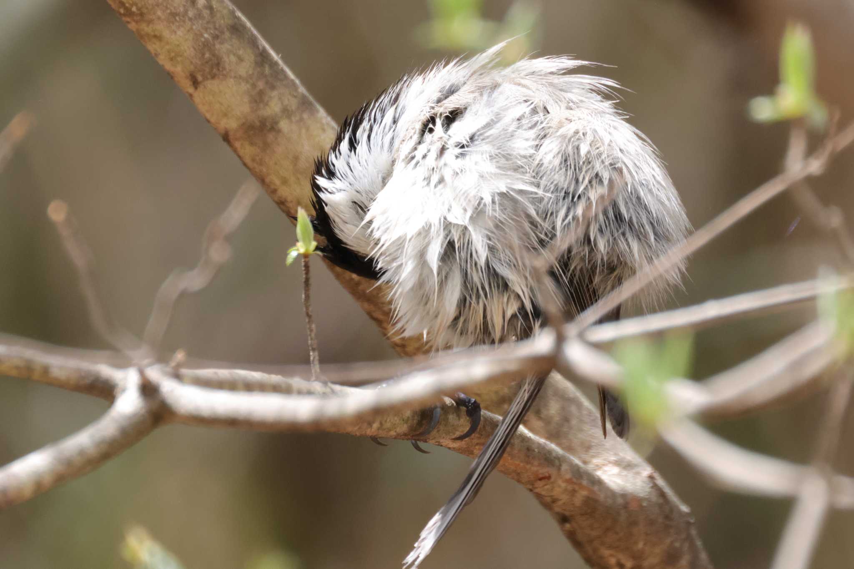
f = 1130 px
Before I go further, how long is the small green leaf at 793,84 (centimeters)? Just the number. 1.9
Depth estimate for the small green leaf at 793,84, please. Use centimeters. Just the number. 22.0
